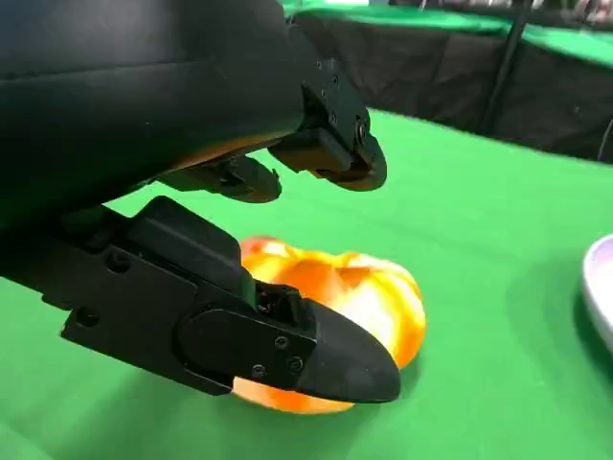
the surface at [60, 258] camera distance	7.4 centimetres
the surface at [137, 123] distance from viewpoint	6.1 centimetres
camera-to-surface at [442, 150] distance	45.3 centimetres
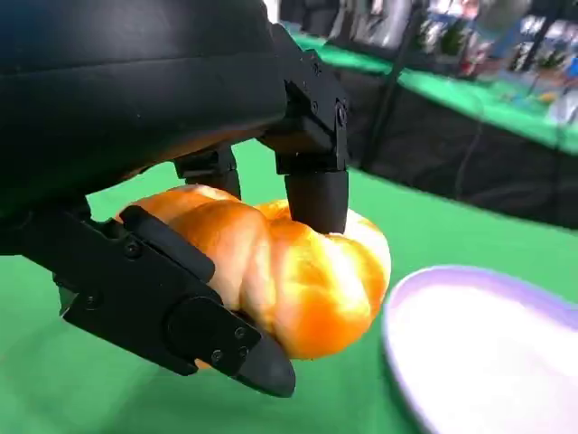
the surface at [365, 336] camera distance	25.7 centimetres
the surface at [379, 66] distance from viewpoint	98.5 centimetres
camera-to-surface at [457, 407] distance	21.0 centimetres
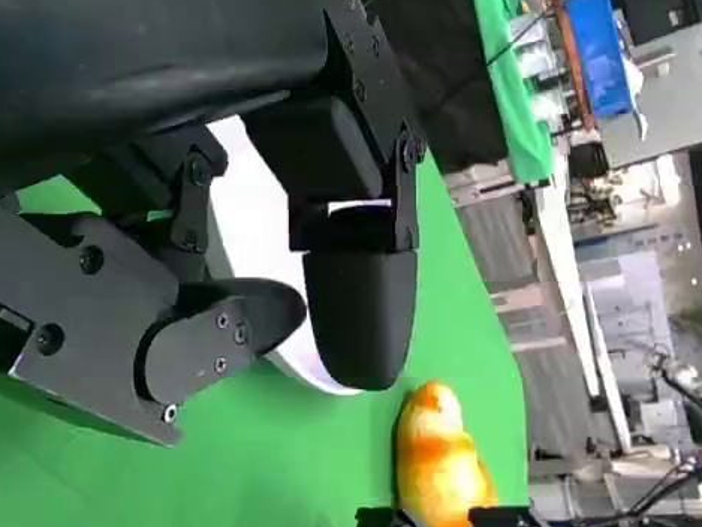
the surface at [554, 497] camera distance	265.9 centimetres
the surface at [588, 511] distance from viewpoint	263.1 centimetres
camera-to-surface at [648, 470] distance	256.2 centimetres
